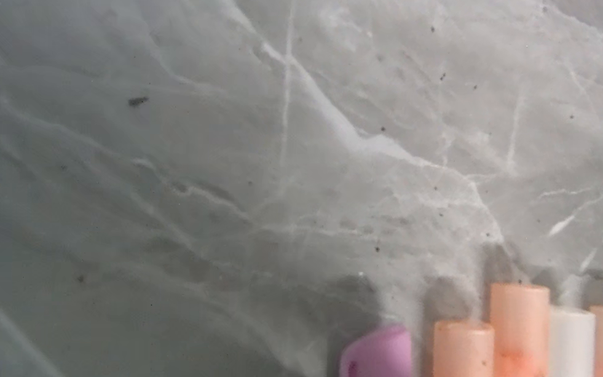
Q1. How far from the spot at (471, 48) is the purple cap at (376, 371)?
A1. 0.087 m

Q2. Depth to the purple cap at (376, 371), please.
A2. 0.091 m

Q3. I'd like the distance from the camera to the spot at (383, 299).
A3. 0.103 m

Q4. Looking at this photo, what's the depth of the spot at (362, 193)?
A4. 0.104 m

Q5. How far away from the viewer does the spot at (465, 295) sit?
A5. 0.108 m

